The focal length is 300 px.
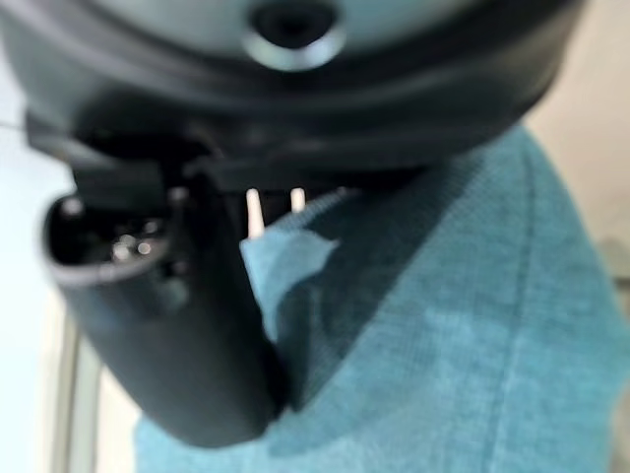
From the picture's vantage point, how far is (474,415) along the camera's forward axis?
0.083 m

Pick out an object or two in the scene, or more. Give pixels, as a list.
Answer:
- blue fabric (444, 325)

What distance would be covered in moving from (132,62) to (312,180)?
1.47 inches

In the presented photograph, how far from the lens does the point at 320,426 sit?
9.3cm

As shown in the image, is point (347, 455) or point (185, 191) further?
point (347, 455)

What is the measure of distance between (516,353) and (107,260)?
4.16 inches

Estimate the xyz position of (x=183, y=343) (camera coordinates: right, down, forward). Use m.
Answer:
(-0.031, 0.023, 0.071)

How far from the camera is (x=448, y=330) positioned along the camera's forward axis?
86 mm

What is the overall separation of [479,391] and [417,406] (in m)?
0.018

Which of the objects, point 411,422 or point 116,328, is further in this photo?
point 411,422

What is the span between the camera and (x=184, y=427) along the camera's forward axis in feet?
0.277

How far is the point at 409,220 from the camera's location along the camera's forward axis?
3.50 inches

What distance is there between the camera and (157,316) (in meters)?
0.066

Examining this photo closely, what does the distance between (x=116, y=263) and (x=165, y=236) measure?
0.036ft

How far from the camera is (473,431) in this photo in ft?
0.270

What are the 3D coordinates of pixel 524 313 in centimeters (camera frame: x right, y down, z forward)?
(6.0, 1.9, 8.5)

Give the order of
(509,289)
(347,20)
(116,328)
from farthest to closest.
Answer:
(509,289) → (116,328) → (347,20)

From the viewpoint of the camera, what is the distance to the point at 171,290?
6.6 centimetres
